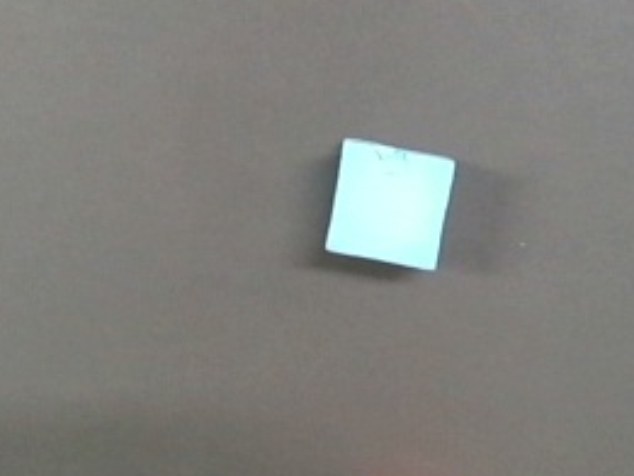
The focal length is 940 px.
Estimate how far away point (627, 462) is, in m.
0.563
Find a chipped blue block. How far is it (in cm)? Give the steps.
Location: (392, 193)
Edges: (380, 262), (400, 149)
Size in pixels = sqrt((400 - 380)**2 + (262 - 149)**2) = 115 px
Physical size ~ 6.3 cm
Depth = focal length * physical size / size in pixels = 940 * 6.3 / 115 = 51.5 cm
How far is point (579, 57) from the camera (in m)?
0.542
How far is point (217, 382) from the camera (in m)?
0.574
